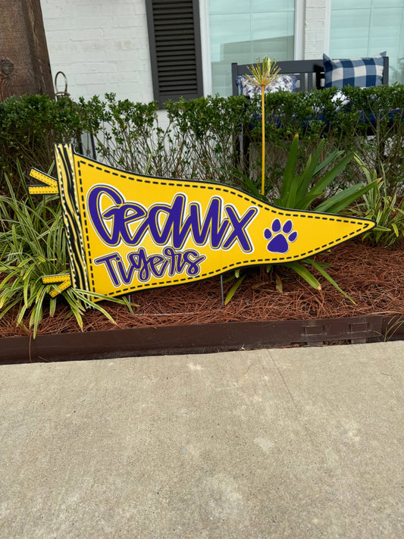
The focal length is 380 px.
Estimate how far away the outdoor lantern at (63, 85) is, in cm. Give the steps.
Opposite edges: (59, 71), (63, 98)
Physical size ≈ 24.2 cm
Size in pixels = √((63 − 59)² + (98 − 71)²) = 27 px
Depth = focal length × physical size ÷ size in pixels = 380 × 24.2 ÷ 27 = 340.6 cm
